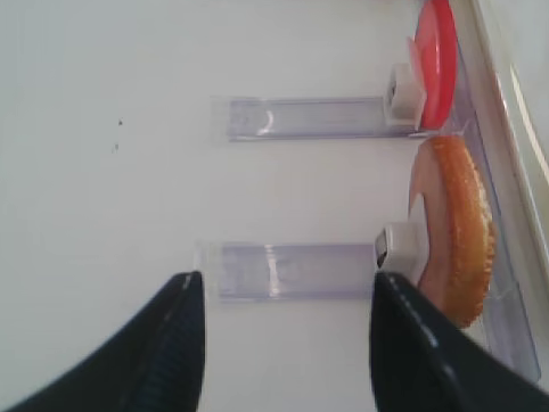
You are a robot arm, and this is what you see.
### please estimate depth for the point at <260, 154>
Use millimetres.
approx. 377 mm

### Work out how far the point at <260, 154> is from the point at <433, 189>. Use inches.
approx. 6 in

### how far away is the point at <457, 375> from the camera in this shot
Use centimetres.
approx. 8 cm

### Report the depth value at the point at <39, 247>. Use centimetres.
approx. 35 cm

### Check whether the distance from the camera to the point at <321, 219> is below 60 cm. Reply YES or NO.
YES

